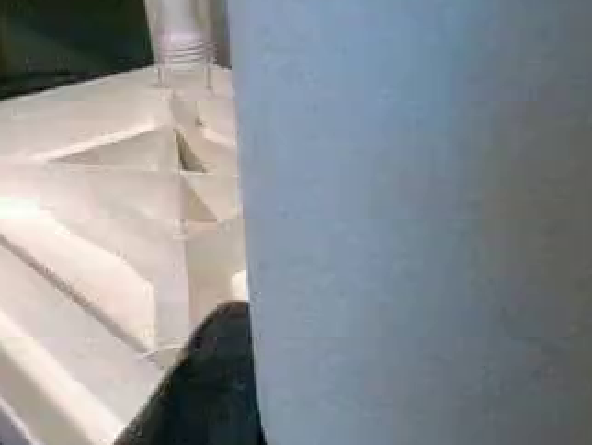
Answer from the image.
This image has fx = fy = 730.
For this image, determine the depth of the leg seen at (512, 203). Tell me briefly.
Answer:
The camera sees the leg seen at (512, 203) at a depth of 5.0cm.
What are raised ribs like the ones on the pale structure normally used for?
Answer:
Adding strength and stiffness
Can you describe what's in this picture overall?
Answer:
A smooth blue-grey surface fills the right side of the view, very close to the camera. To its left is a pale, cream-white structure with raised ribs and angled recesses, and a light-coloured post stands at the top. A dark, rounded shape pokes in at the bottom, and the upper left corner is dark.
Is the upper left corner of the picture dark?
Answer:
Yes, the upper left corner is very dark.
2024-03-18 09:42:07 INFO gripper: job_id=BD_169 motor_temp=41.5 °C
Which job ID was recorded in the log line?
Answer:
BD_169
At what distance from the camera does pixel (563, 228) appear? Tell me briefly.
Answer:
The distance from the camera to pixel (563, 228) is 5.1cm.
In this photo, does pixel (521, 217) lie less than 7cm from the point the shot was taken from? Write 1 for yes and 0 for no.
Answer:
1
